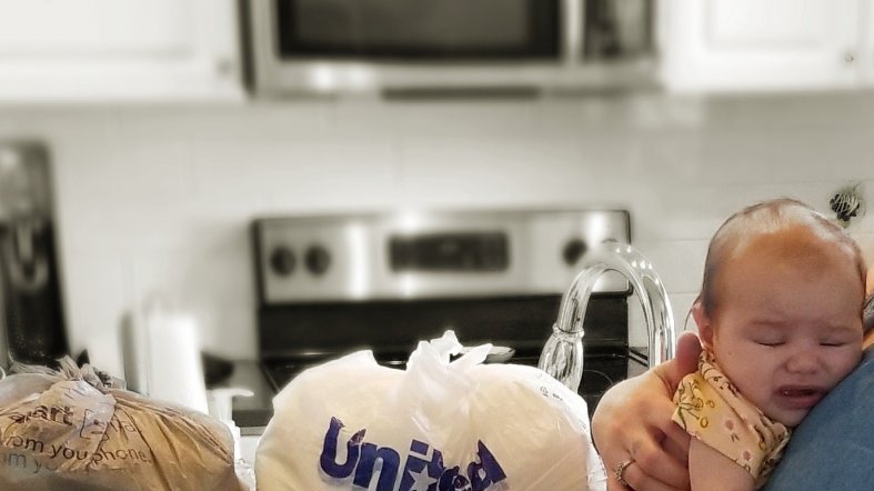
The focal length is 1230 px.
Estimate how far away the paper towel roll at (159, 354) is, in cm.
229.9
